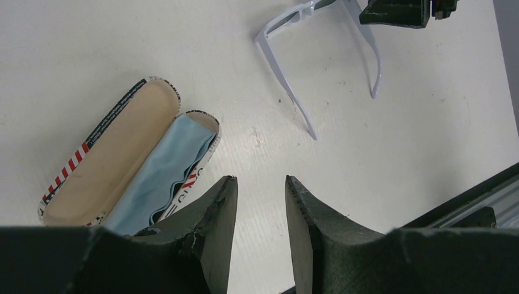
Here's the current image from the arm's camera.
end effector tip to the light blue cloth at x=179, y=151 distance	15.1 centimetres
